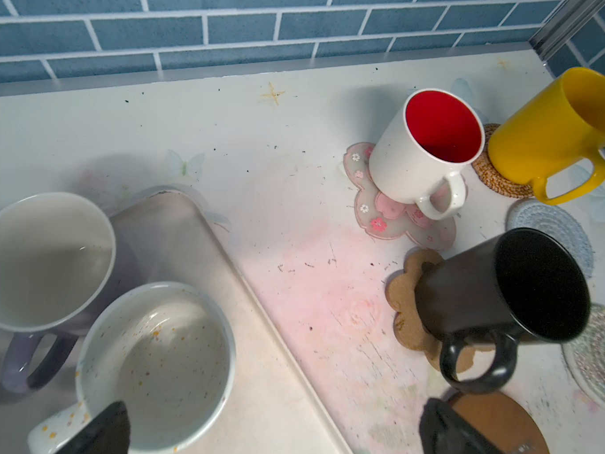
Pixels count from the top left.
[INFO] the brown paw-print coaster located at (413,336) L/R of the jaws: right
[INFO] fingertips nearer the pink flower coaster located at (389,219) or the woven rattan coaster located at (495,181): the pink flower coaster
[INFO] the brown paw-print coaster located at (413,336) along-axis distance ahead of gripper: 0.158m
